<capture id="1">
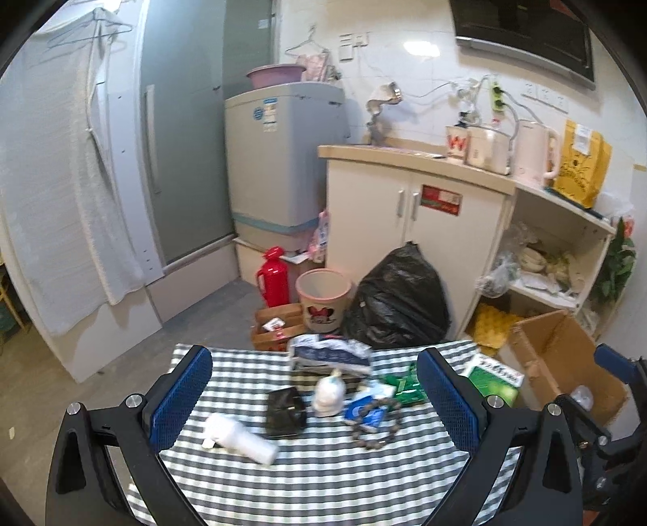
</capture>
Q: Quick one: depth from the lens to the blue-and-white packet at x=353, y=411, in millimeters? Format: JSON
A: {"estimate_mm": 308}
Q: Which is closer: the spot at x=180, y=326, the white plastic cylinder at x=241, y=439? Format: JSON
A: {"estimate": "white plastic cylinder at x=241, y=439"}
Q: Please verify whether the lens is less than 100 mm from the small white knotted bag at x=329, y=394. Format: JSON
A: {"estimate": false}
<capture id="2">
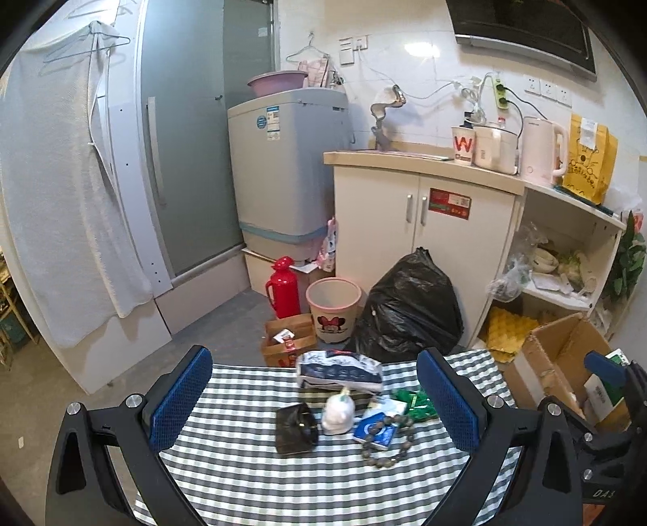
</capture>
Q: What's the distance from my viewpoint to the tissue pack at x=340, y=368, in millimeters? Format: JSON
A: {"estimate_mm": 312}
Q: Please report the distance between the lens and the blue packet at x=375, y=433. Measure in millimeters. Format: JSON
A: {"estimate_mm": 270}
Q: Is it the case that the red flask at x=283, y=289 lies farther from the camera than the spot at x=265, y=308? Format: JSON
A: {"estimate": false}
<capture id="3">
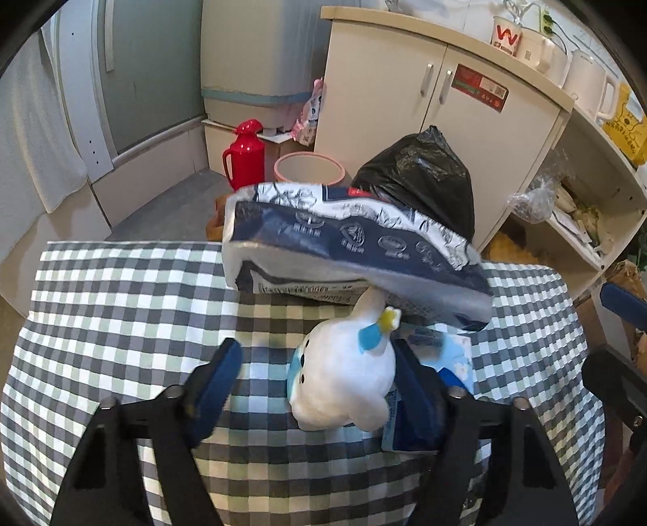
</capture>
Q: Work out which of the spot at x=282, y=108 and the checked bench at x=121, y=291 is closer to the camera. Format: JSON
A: {"estimate": "checked bench at x=121, y=291"}
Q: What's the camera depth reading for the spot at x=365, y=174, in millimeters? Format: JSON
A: {"estimate_mm": 648}
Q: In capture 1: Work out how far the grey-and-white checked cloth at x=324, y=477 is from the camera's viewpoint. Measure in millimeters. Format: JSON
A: {"estimate_mm": 237}
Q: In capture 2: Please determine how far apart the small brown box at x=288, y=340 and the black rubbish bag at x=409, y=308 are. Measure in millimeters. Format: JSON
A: {"estimate_mm": 431}
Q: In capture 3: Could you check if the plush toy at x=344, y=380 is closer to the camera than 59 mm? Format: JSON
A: {"estimate": false}
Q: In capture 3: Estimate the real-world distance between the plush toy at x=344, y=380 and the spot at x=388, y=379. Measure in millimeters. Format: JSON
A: {"estimate_mm": 18}
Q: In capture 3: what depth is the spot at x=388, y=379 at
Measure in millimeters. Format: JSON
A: {"estimate_mm": 82}
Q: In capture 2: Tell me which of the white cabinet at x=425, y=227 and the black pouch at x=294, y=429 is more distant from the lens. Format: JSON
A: {"estimate": "white cabinet"}
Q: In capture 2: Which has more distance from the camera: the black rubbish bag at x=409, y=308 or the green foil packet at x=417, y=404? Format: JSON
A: {"estimate": "black rubbish bag"}
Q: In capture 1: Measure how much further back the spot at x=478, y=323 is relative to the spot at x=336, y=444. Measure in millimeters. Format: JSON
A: {"estimate_mm": 651}
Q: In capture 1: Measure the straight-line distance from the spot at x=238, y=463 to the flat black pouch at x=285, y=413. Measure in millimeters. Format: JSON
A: {"estimate_mm": 100}
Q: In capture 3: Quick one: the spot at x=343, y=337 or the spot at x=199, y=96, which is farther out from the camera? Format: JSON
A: {"estimate": "spot at x=199, y=96"}
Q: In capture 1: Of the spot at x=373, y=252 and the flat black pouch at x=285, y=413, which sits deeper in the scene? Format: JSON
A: {"estimate": "spot at x=373, y=252"}
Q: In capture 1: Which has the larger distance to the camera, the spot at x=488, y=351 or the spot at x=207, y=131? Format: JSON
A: {"estimate": "spot at x=207, y=131"}
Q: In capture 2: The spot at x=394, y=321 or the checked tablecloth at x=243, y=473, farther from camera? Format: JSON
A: {"estimate": "spot at x=394, y=321"}
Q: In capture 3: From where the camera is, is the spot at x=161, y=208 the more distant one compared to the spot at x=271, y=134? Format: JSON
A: {"estimate": true}
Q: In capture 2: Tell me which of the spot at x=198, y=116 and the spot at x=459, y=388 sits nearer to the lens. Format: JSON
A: {"estimate": "spot at x=459, y=388"}
